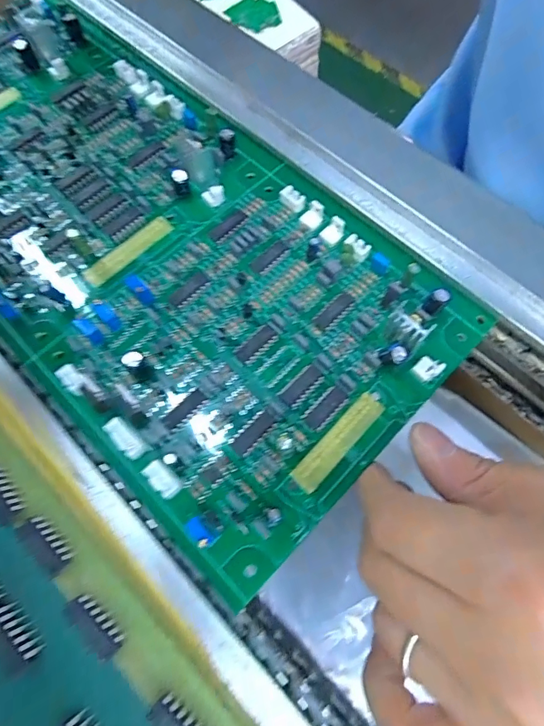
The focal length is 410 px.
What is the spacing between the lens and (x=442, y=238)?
177 mm

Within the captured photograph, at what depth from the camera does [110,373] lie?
6.50 inches

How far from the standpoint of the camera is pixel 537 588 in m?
0.086

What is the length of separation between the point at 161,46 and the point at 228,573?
0.257 metres

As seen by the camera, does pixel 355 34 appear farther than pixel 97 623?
Yes

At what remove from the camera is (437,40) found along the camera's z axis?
1.418 metres

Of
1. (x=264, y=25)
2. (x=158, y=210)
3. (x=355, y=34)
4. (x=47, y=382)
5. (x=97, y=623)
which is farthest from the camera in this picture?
(x=355, y=34)

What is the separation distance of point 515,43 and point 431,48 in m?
1.681

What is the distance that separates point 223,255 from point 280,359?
0.182 feet

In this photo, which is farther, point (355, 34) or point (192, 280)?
point (355, 34)

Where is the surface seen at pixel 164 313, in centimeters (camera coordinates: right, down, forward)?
(-4.4, -2.1, 17.2)

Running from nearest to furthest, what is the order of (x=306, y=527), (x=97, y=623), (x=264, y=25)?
(x=97, y=623)
(x=306, y=527)
(x=264, y=25)

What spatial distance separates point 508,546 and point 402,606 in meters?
0.040

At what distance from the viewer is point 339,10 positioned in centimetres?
127.3

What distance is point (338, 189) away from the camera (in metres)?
0.191

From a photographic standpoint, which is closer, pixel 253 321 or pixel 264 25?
pixel 253 321

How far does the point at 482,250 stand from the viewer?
0.174m

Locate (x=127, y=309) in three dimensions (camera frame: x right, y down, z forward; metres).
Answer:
(-0.061, -0.022, 0.174)

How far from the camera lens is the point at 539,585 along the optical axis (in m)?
0.086

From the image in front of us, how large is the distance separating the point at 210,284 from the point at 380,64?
5.249ft

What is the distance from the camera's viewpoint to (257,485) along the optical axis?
5.82 inches

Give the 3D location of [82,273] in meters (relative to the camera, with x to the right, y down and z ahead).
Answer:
(-0.083, -0.039, 0.181)

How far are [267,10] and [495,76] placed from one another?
25.55 inches
